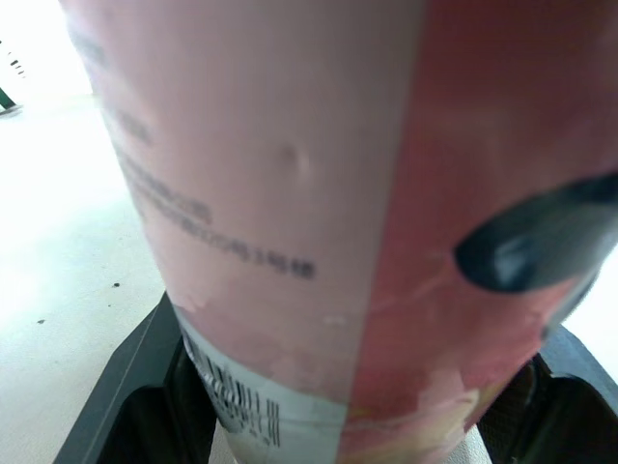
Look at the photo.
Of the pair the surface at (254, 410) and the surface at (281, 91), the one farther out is the surface at (254, 410).
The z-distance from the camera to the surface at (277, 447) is 6.1 cm.
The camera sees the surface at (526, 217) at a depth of 4.5 cm.
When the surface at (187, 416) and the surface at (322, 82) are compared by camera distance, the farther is the surface at (187, 416).
